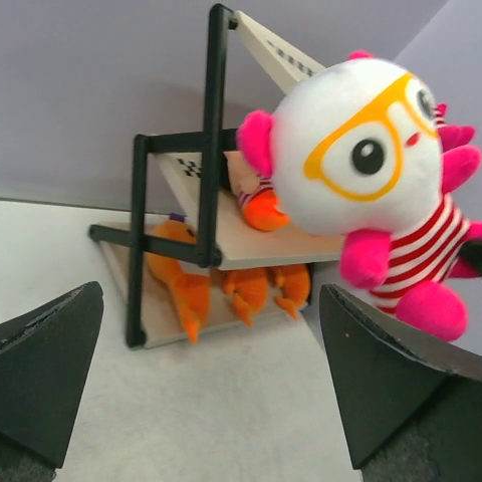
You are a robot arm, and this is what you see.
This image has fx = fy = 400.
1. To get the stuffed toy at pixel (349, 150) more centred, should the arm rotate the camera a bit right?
yes
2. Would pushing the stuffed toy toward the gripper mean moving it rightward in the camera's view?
no
